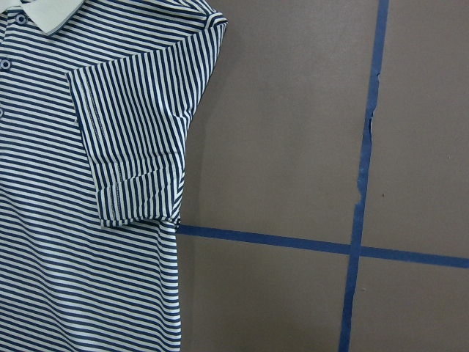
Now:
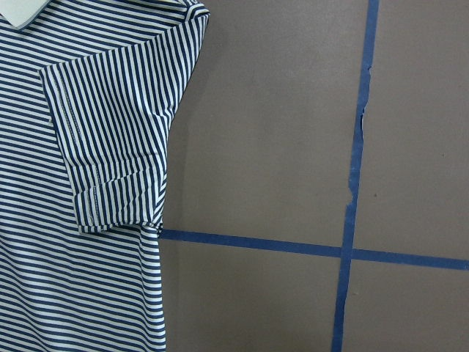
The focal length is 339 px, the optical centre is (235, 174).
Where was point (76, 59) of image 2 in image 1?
[101, 63]
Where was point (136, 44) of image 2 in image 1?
[158, 50]
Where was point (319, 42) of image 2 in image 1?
[330, 50]
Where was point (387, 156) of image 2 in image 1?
[394, 158]
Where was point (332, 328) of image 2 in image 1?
[340, 322]
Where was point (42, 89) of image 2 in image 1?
[69, 91]
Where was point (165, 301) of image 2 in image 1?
[181, 293]
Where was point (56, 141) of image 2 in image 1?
[81, 140]
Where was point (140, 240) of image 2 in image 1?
[158, 235]
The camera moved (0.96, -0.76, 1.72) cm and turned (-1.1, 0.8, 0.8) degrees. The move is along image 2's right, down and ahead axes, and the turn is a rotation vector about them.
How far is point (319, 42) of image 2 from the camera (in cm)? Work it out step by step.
Match in image 1: (330, 50)
Lens distortion: small
Corrected for the turn = (330, 50) rotated by (1.1, -0.8, -0.8) degrees = (324, 42)
Disparity in x = 324 − 319 = 5 px, too small to triangulate
Estimated depth ≈ 32.4 cm
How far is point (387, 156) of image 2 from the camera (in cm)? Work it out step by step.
Match in image 1: (394, 158)
Lens distortion: small
Corrected for the turn = (394, 158) rotated by (1.1, -0.8, -0.8) degrees = (388, 149)
Disparity in y = 149 − 156 = -7 px, too small to triangulate
Estimated depth ≈ 32.2 cm
